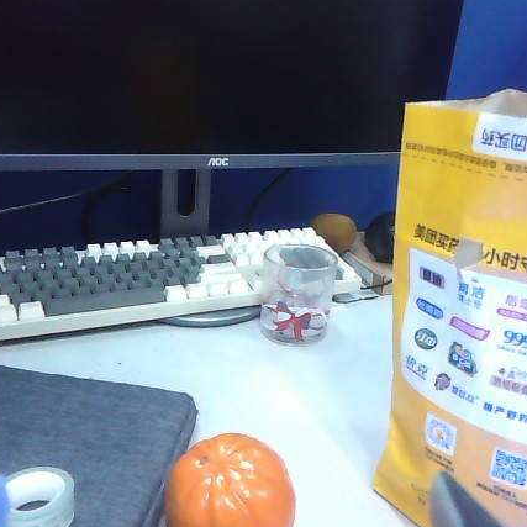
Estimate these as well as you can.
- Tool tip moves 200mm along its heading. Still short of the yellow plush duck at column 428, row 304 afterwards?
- I don't see a yellow plush duck.
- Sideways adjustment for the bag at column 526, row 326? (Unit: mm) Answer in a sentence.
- Measured left/right from the fingertips, the bag at column 526, row 326 sits 132mm to the right.
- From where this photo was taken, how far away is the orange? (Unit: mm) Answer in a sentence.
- Along the camera's viewing axis, the orange is 305mm out.
